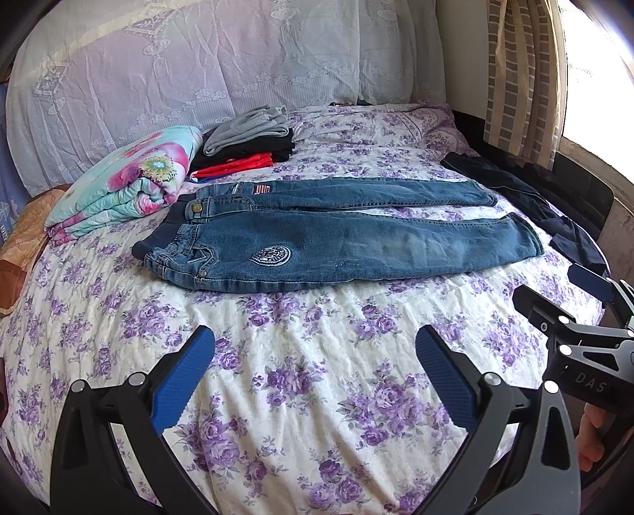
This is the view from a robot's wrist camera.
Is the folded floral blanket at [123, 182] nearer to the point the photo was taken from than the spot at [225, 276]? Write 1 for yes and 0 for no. 0
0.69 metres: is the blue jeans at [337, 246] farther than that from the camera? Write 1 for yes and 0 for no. 0
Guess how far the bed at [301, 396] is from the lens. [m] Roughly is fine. From the viewpoint of this photo, the bed at [301, 396] is 0.18 metres away.
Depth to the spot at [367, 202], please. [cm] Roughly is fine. The z-distance from the camera to the spot at [367, 202] is 41 centimetres.
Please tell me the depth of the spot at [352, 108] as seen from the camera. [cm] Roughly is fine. Looking through the camera, the spot at [352, 108] is about 74 centimetres away.
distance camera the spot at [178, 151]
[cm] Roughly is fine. The spot at [178, 151] lies at roughly 50 centimetres from the camera.
